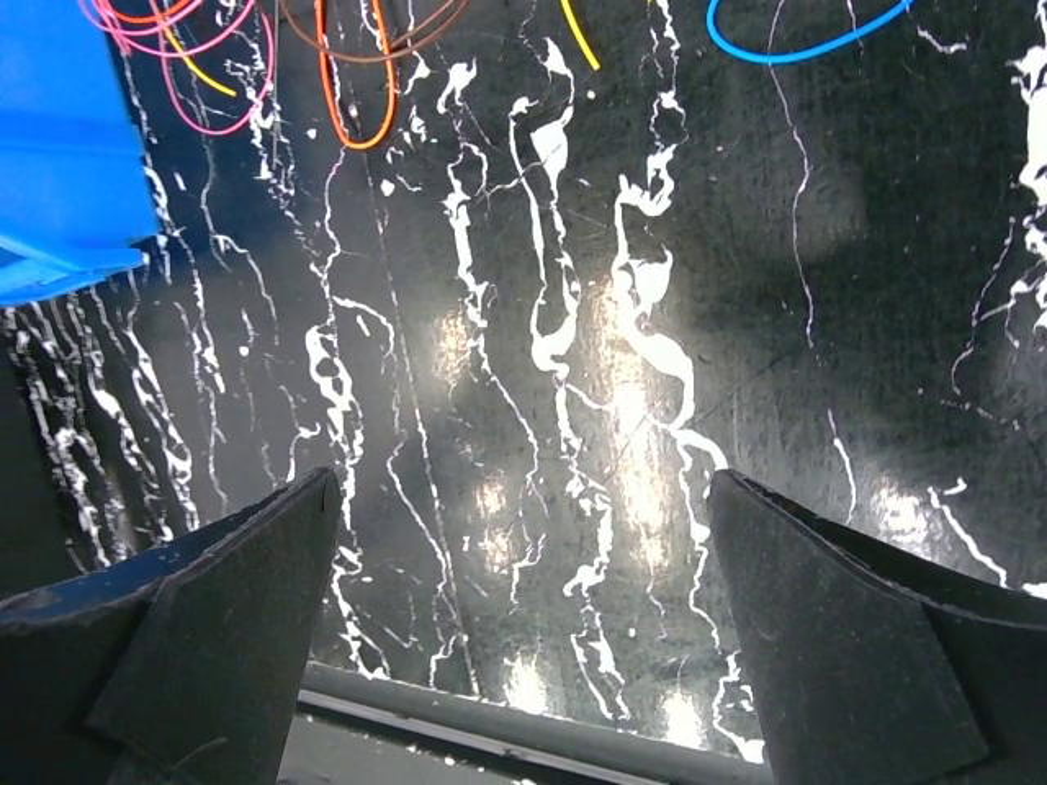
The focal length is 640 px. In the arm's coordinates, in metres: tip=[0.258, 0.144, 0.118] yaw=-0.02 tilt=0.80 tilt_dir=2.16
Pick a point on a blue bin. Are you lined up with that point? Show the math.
Blue bin: pixel (74, 192)
Going straight down, the gripper lands at: (670, 390)
Offset right in the image ~ -0.297 m
Offset up in the image ~ 0.081 m
Image right, in the arm's axes = (cos(yaw), sin(yaw)) = (cos(-0.02), sin(-0.02)) = (1.000, -0.020)
Image up, in the arm's axes = (-sin(yaw), cos(yaw)) = (0.020, 1.000)
Move = offset right * image right + offset up * image up = -0.297 * (1.000, -0.020) + 0.081 * (0.020, 1.000) = (-0.295, 0.087) m
Target = tip + move = (0.258, 0.144) + (-0.295, 0.087) = (-0.037, 0.231) m
Length of the move = sqrt((-0.295)**2 + 0.087**2) = 0.308 m
Lined up (within 0.02 m)? 0.308 >= 0.02, so no
